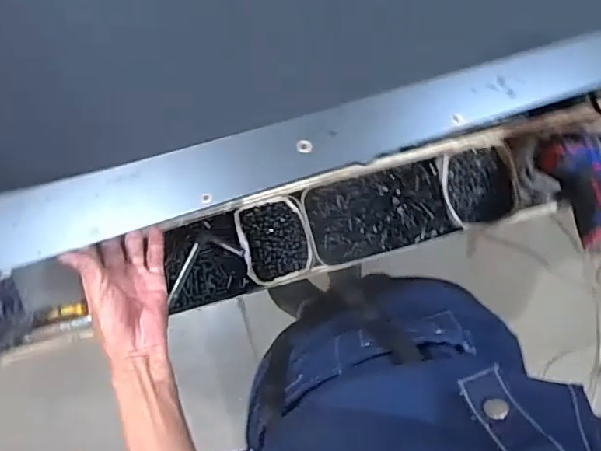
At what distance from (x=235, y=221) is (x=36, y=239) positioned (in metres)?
0.316

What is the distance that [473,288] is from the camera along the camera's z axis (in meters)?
1.464

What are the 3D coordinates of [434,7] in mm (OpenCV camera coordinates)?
(177, -288, 716)

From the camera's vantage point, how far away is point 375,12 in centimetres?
73.7

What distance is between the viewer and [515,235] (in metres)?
1.402

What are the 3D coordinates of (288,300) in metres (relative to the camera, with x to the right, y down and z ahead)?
(-0.031, 0.198, 1.426)

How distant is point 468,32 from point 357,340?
16.98 inches

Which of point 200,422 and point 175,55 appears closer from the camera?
point 175,55

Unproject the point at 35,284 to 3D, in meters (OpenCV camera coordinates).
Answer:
(-0.281, 0.062, 0.573)

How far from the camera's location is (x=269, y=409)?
20.78 inches

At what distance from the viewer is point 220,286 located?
833mm

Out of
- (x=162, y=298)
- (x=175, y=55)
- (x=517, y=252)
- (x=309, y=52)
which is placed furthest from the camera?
(x=517, y=252)

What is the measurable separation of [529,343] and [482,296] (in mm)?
176

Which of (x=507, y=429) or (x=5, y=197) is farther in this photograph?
(x=5, y=197)

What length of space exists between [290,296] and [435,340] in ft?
3.012

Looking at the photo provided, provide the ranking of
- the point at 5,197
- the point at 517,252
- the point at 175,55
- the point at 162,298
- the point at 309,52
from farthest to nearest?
the point at 517,252 > the point at 309,52 > the point at 175,55 > the point at 162,298 > the point at 5,197

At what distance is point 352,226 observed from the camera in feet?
2.731

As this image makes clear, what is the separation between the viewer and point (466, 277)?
1.464 m

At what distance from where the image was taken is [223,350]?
1.483m

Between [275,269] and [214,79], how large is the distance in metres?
0.290

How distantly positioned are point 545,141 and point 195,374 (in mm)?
1083

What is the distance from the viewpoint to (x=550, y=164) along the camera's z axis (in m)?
0.870

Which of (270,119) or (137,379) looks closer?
(137,379)
